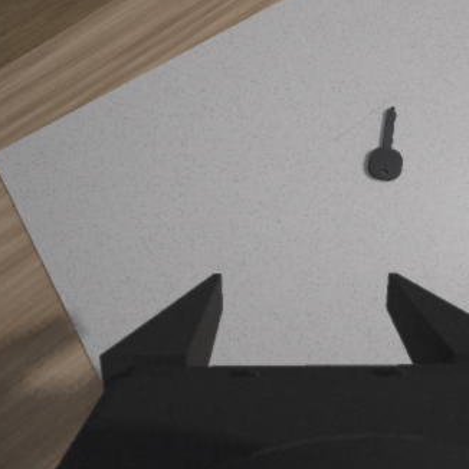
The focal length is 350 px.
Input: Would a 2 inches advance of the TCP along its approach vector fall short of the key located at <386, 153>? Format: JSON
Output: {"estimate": true}
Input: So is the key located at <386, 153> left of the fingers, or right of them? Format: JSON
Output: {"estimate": "right"}
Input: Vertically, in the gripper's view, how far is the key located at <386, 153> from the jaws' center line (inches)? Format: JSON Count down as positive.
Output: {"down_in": -1.6}
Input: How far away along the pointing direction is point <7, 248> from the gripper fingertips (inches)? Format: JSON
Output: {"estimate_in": 3.6}
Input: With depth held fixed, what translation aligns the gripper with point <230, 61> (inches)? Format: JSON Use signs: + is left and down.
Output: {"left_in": 1.8, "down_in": -4.2}
